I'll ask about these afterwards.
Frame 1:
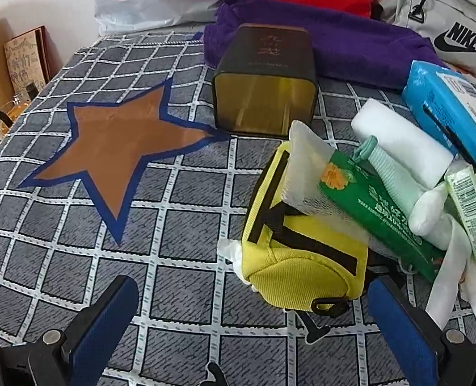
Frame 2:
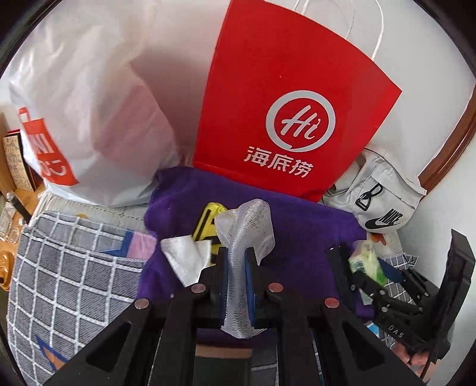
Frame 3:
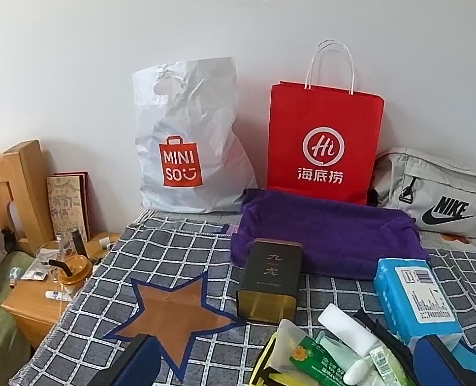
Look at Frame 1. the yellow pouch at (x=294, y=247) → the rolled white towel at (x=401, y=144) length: 113 millimeters
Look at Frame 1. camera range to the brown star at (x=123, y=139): 233 millimeters
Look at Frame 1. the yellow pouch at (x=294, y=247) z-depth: 132 millimeters
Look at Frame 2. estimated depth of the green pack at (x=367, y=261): 175 millimeters
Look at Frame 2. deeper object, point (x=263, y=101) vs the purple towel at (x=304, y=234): The purple towel at (x=304, y=234)
